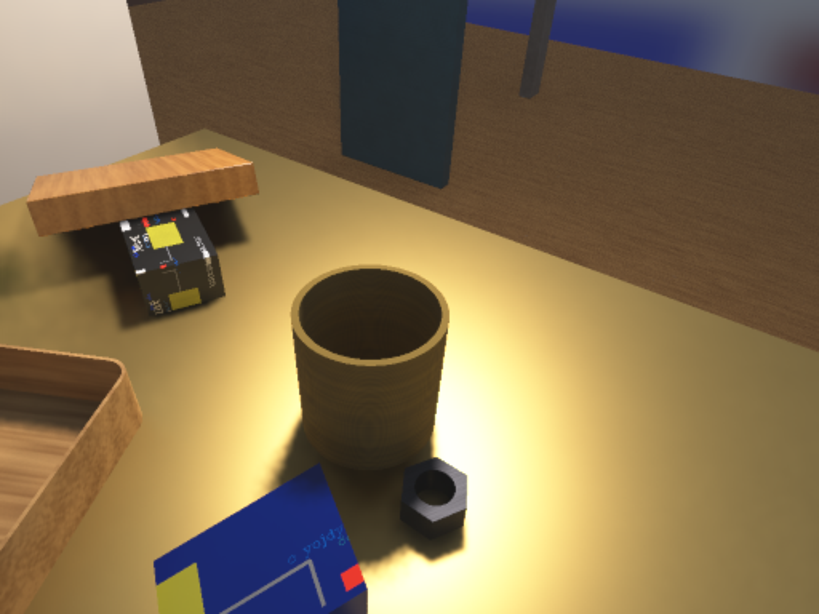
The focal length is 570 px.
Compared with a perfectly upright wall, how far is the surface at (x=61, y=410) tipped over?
approx. 90 deg
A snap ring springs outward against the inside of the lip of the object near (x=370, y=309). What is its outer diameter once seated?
approx. 2.8 inches
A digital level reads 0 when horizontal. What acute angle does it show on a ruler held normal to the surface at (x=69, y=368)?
approx. 0 deg
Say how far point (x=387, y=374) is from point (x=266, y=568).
approx. 3.8 inches
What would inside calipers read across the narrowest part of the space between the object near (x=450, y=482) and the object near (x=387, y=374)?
approx. 0.5 inches
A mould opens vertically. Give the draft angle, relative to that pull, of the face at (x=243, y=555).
approx. 68 deg
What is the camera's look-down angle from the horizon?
approx. 39 deg
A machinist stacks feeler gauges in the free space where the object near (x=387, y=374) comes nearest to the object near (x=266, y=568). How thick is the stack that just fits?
approx. 0.9 inches
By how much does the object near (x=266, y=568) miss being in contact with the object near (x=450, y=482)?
approx. 1.3 inches
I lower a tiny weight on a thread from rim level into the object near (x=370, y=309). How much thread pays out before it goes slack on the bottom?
approx. 3.1 inches
